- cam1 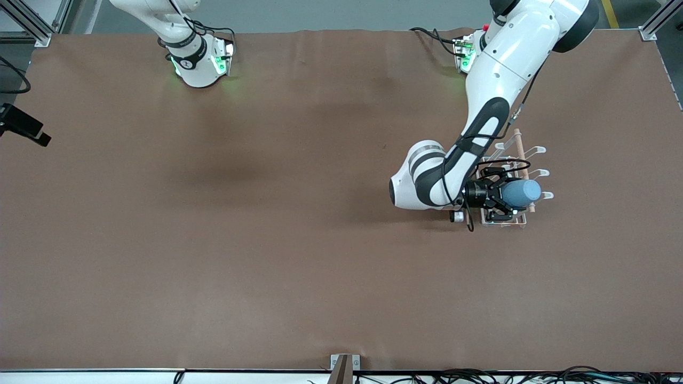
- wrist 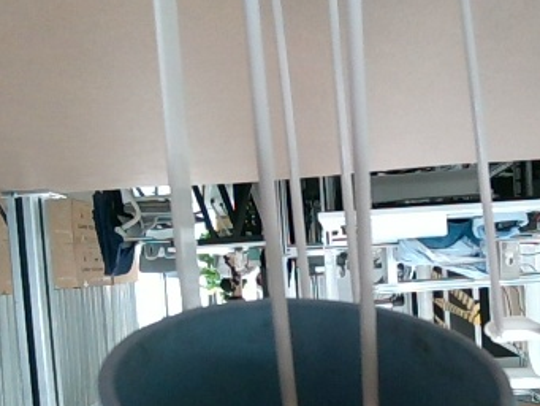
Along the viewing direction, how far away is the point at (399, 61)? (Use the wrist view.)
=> Approx. 38.6 centimeters
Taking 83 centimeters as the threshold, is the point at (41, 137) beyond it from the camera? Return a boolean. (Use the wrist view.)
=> False
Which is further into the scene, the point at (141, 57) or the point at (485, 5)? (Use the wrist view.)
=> The point at (141, 57)
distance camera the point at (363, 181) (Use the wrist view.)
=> Approx. 12.9 centimeters
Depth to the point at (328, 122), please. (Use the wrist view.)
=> Approx. 54.5 centimeters
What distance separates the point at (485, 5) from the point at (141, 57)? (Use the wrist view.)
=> Approx. 19.0 centimeters
